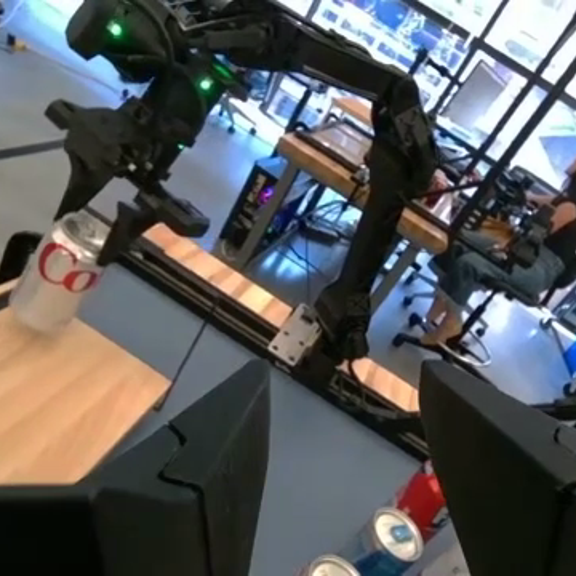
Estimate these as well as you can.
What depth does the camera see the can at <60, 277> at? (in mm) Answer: 513 millimetres
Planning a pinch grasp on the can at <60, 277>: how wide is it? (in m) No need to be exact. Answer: 0.06 metres
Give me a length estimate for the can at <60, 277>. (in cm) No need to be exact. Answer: 13 centimetres
